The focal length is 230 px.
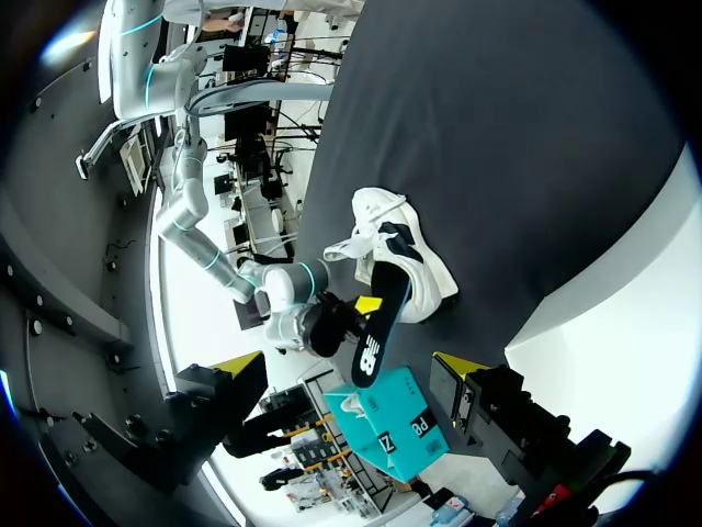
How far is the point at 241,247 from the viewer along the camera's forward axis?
341.5 centimetres

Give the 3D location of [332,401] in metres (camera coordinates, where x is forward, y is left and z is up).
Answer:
(0.785, 0.061, -0.505)

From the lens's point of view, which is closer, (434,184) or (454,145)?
(454,145)

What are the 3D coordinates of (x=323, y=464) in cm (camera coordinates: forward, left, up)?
(204.2, 31.2, -235.7)

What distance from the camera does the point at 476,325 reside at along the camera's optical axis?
0.336 meters

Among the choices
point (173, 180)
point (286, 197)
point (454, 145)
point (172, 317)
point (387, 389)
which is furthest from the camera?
point (286, 197)

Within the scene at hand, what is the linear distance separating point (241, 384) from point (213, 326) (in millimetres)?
3618

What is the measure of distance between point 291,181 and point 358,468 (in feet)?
14.876

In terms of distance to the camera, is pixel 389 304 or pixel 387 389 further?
pixel 387 389

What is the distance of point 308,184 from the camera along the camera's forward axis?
0.794 m

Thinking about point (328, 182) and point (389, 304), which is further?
point (328, 182)

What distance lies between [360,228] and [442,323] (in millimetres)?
237

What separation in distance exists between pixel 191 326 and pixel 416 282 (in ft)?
11.887

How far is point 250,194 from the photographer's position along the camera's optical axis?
415.1cm

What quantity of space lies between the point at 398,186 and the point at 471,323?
0.284 m

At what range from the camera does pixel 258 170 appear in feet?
10.889

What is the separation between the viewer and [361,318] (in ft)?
1.361

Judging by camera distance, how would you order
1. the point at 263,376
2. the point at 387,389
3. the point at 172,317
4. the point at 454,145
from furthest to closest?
the point at 172,317 → the point at 387,389 → the point at 454,145 → the point at 263,376

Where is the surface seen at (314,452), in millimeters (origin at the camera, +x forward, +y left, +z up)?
(2167, 425, -2253)

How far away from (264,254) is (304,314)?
337.6 centimetres

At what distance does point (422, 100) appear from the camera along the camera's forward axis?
0.299 m

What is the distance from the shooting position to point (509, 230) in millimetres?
253

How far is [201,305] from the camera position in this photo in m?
3.052
